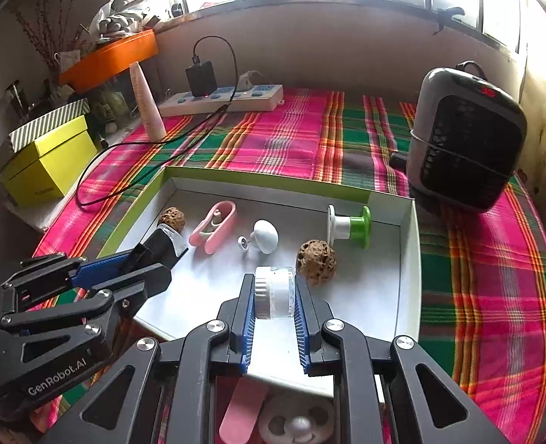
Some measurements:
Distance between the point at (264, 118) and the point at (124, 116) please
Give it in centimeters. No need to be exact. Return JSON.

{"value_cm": 37}

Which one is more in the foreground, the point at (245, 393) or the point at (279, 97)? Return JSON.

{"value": "point at (245, 393)"}

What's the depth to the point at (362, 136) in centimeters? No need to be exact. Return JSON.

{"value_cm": 28}

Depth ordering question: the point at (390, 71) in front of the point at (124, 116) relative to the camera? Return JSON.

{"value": true}

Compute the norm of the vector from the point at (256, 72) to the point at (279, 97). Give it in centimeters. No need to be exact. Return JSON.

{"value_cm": 9}

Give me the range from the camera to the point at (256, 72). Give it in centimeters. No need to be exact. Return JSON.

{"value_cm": 39}

